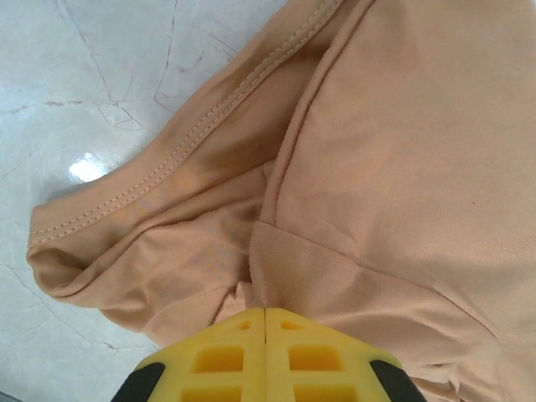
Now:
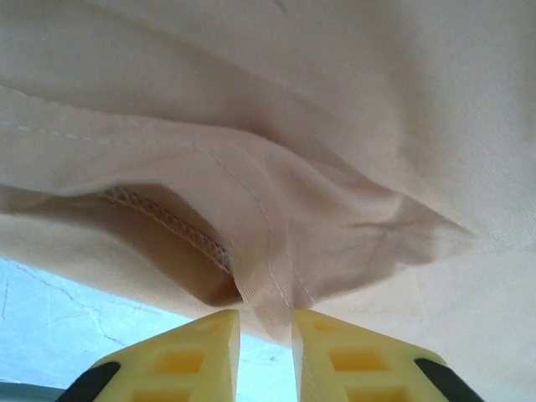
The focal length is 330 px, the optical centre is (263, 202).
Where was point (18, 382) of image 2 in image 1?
out of view
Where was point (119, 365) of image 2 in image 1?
on the gripper
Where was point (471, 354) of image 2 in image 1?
out of view
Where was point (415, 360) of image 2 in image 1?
on the gripper
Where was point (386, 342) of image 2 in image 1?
on the gripper
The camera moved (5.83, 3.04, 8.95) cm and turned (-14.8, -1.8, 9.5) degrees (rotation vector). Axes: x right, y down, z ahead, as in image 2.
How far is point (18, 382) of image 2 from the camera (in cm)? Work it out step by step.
Match in image 1: out of view, so can't triangulate
Depth ≈ 13.2 cm
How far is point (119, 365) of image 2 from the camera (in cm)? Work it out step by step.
Match in image 1: it moves with the camera, so can't triangulate
Depth ≈ 6.2 cm
